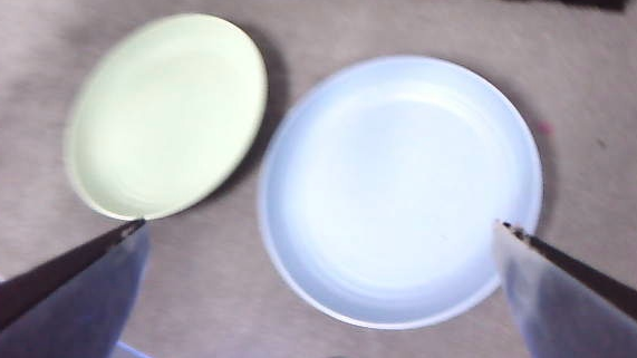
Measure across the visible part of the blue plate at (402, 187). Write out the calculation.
Actual span ~ 20.3 cm
Edges: (320, 310), (475, 73)
Apparent span = sqrt((475 - 320)**2 + (310 - 73)**2) = 283 px
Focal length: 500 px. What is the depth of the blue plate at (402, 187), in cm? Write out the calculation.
Depth = focal length * actual span / apparent span = 500 * 20.3 / 283 = 35.9 cm
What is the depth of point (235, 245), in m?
0.405
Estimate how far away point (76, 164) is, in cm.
46.3
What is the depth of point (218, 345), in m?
0.378
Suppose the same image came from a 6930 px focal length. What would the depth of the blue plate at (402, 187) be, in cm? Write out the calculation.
Depth = focal length * actual span / apparent span = 6930 * 20.3 / 283 = 497.1 cm
